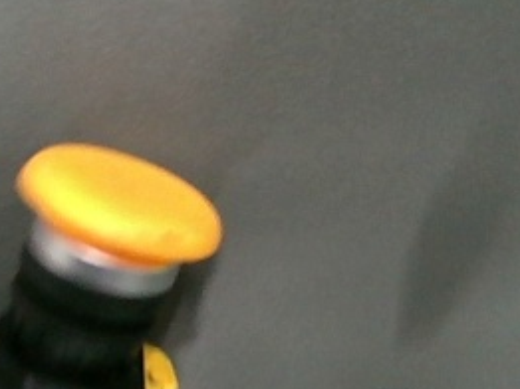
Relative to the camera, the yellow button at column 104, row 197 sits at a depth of 0.140 m.
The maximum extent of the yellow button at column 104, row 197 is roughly 0.039 m.
